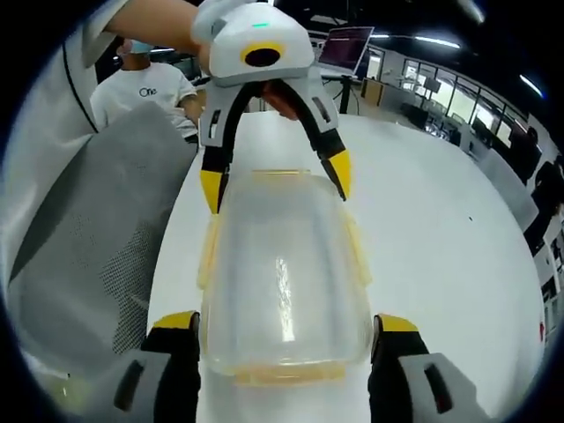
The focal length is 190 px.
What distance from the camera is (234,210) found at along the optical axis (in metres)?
0.200

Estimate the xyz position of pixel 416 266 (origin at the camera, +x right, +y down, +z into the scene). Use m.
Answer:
(0.180, 0.058, 0.199)

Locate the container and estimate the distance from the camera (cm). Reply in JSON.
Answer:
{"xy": [282, 269], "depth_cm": 16.7}

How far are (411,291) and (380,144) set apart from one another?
394mm

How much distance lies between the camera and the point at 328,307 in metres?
0.143

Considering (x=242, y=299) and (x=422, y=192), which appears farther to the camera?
(x=422, y=192)

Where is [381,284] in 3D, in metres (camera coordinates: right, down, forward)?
(0.115, 0.070, 0.187)

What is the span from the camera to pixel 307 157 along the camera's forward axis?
341 mm

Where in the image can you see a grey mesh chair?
(97,238)

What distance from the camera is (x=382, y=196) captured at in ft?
0.922

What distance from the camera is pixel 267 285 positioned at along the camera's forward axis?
15.7cm

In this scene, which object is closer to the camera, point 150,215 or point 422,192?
point 150,215

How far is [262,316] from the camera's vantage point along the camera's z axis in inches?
5.45

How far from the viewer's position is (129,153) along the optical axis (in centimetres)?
20.5

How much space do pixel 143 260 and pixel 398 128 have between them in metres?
0.841

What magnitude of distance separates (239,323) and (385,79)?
5859mm

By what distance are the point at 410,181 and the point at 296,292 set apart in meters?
0.340

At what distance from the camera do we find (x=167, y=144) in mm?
287

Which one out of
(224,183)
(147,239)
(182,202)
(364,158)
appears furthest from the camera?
(364,158)
